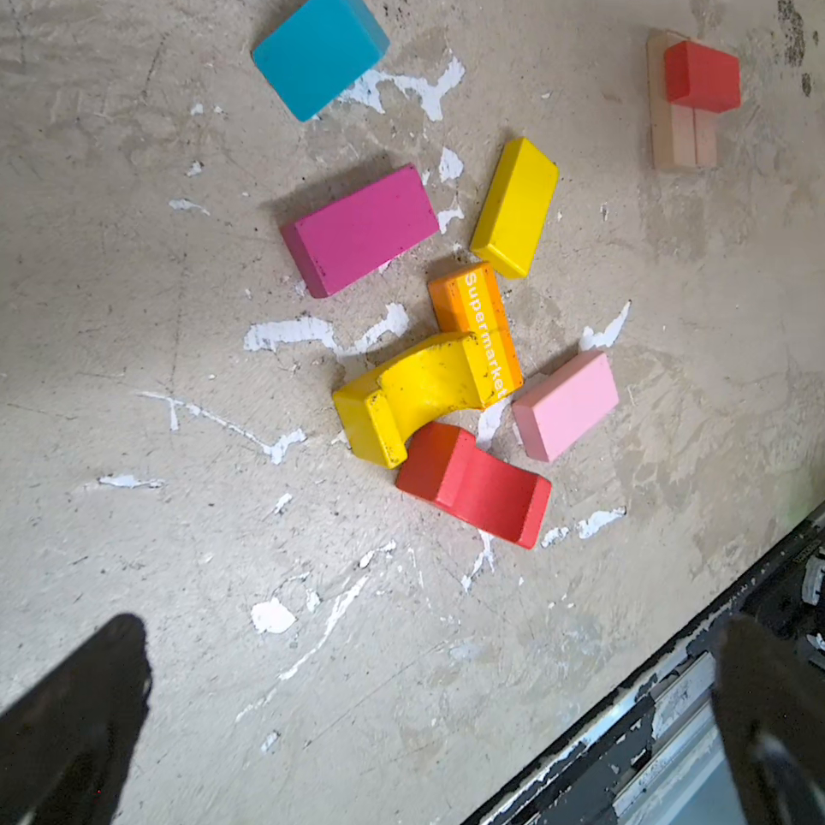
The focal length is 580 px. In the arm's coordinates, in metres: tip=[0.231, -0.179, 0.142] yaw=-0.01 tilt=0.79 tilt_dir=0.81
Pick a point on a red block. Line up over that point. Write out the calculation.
Red block: at (477, 488)
Going straight down, the gripper lands at: (207, 508)
Offset right in the image: about 0.111 m
Offset up in the image: about -0.002 m
Image right, in the arm's axes = (cos(yaw), sin(yaw)) = (cos(-0.01), sin(-0.01)) = (1.000, -0.010)
Image up, in the arm's axes = (-sin(yaw), cos(yaw)) = (0.010, 1.000)
Move = offset right * image right + offset up * image up = 0.111 * (1.000, -0.010) + (-0.002) * (0.010, 1.000) = (0.111, -0.003) m
Target = tip + move = (0.231, -0.179) + (0.111, -0.003) = (0.342, -0.182) m
Distance to move = sqrt(0.111^2 + (-0.003)^2) = 0.111 m
Lined up already (within 0.02 m)? 0.111 >= 0.02, so no
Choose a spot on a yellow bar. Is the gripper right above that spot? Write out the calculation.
Yellow bar: at (523, 185)
Going straight down, the gripper lands at: (207, 508)
Offset right in the image: about 0.138 m
Offset up in the image: about 0.129 m
Image right, in the arm's axes = (cos(yaw), sin(yaw)) = (cos(-0.01), sin(-0.01)) = (1.000, -0.010)
Image up, in the arm's axes = (-sin(yaw), cos(yaw)) = (0.010, 1.000)
Move = offset right * image right + offset up * image up = 0.138 * (1.000, -0.010) + 0.129 * (0.010, 1.000) = (0.139, 0.128) m
Target = tip + move = (0.231, -0.179) + (0.139, 0.128) = (0.370, -0.051) m
Distance to move = sqrt(0.139^2 + 0.128^2) = 0.189 m
Lined up (within 0.02 m)? 0.189 >= 0.02, so no
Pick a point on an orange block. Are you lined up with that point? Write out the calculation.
Orange block: at (465, 295)
Going straight down, the gripper lands at: (207, 508)
Offset right in the image: about 0.104 m
Offset up in the image: about 0.077 m
Image right, in the arm's axes = (cos(yaw), sin(yaw)) = (cos(-0.01), sin(-0.01)) = (1.000, -0.010)
Image up, in the arm's axes = (-sin(yaw), cos(yaw)) = (0.010, 1.000)
Move = offset right * image right + offset up * image up = 0.104 * (1.000, -0.010) + 0.077 * (0.010, 1.000) = (0.105, 0.076) m
Target = tip + move = (0.231, -0.179) + (0.105, 0.076) = (0.336, -0.103) m
Distance to move = sqrt(0.105^2 + 0.076^2) = 0.130 m
Lined up (within 0.02 m)? 0.130 >= 0.02, so no
